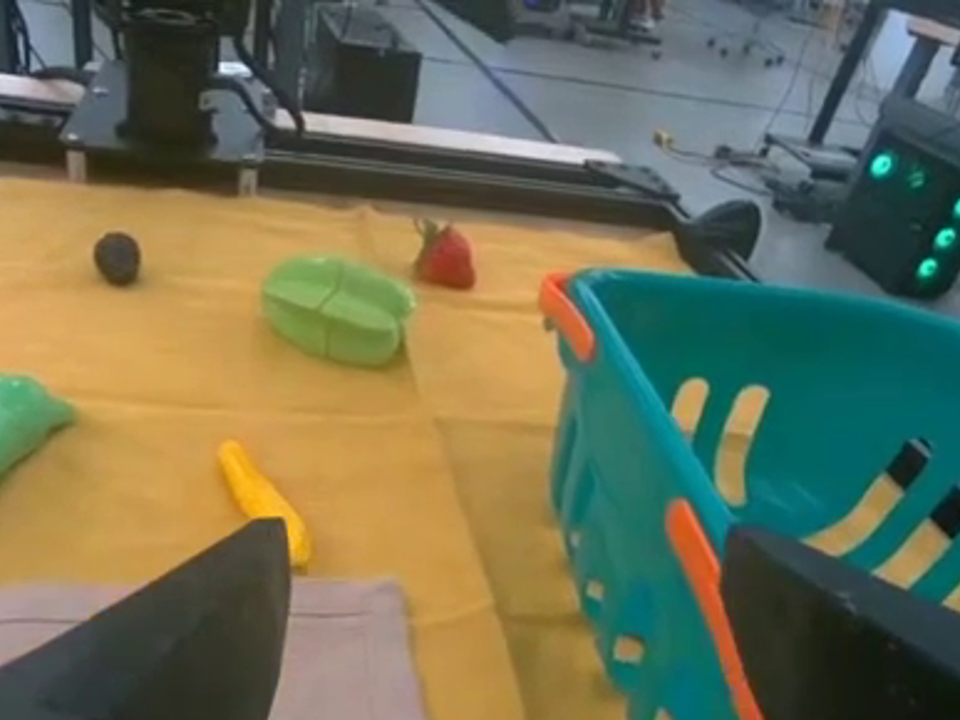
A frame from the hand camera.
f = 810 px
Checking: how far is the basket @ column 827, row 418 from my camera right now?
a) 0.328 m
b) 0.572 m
a
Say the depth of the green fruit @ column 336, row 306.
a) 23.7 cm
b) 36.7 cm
b
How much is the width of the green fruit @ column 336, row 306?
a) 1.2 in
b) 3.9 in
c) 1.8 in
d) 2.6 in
c
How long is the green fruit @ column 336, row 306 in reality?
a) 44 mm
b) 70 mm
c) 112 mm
b
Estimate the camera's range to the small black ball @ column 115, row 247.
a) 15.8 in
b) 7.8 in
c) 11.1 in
a
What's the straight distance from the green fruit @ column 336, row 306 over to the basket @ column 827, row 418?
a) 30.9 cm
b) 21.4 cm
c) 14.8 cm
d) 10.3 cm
b
